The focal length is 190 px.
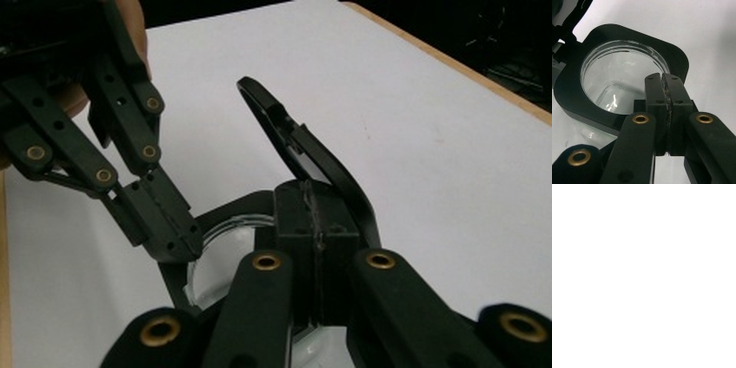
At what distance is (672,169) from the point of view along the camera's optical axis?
17.3 cm

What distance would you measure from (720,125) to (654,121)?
0.082 ft

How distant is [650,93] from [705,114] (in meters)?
0.03

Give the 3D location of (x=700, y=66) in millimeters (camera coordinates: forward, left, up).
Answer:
(237, -71, 32)

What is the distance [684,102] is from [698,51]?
185 mm

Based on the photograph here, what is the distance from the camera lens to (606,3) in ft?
0.89

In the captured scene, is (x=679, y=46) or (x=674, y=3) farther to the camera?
(x=674, y=3)

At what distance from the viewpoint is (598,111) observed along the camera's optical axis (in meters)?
0.10

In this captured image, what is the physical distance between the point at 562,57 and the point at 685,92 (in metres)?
0.09

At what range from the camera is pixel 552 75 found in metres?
0.15

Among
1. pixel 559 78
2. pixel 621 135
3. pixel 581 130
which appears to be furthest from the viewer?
pixel 581 130

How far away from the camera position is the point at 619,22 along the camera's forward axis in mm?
257

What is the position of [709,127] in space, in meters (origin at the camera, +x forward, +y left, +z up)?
(0.069, -0.024, -0.013)

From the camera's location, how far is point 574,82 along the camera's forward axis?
11.3cm

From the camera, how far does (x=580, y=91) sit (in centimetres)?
11.1

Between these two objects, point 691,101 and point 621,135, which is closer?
point 621,135

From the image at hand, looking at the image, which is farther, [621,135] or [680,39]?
[680,39]

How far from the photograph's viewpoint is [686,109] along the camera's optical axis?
0.08 meters

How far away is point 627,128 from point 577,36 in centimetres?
20.1

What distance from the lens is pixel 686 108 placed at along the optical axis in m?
0.08

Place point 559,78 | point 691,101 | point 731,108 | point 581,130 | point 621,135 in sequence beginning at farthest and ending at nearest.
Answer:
point 731,108 > point 581,130 > point 559,78 > point 691,101 > point 621,135

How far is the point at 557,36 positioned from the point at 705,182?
4.68 inches

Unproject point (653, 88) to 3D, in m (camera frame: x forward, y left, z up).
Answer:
(0.095, -0.005, 0.002)
